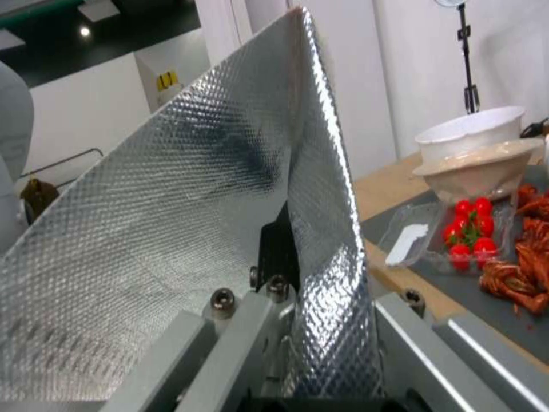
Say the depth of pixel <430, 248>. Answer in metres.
0.419 meters
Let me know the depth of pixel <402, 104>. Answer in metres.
1.306 meters
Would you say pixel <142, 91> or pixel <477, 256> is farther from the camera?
pixel <142, 91>
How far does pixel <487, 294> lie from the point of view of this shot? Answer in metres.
0.333 meters
